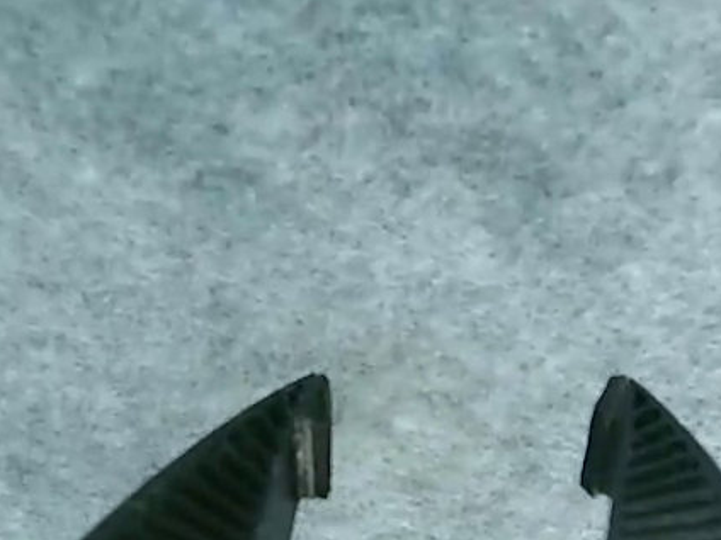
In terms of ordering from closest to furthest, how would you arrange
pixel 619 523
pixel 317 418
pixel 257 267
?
pixel 619 523 < pixel 317 418 < pixel 257 267

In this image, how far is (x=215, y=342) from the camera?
6.43 inches

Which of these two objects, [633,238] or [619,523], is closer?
[619,523]

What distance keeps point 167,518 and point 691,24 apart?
0.339ft

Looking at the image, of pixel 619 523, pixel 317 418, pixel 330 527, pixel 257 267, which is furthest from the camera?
pixel 330 527

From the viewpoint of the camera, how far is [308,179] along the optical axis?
0.456ft

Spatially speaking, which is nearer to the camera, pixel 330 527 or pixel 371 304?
pixel 371 304

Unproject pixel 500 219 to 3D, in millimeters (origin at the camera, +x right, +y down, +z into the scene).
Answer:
(26, -9, 140)

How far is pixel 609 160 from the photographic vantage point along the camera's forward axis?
0.429 ft

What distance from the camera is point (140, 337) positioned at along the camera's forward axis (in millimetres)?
165

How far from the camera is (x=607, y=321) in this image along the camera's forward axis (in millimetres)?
150

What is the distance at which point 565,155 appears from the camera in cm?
13.1

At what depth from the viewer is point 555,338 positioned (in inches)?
6.03

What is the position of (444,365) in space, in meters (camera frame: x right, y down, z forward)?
(0.018, 0.020, 0.160)

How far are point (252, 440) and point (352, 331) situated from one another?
0.051 metres

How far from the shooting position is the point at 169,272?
154mm

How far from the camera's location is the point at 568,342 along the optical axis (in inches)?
6.04

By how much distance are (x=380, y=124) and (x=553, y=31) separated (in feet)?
0.106

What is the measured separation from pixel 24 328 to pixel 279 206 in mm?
65

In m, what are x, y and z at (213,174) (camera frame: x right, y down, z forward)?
(-0.026, -0.017, 0.141)

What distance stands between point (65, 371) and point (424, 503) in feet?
0.286

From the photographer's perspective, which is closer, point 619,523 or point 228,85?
point 619,523
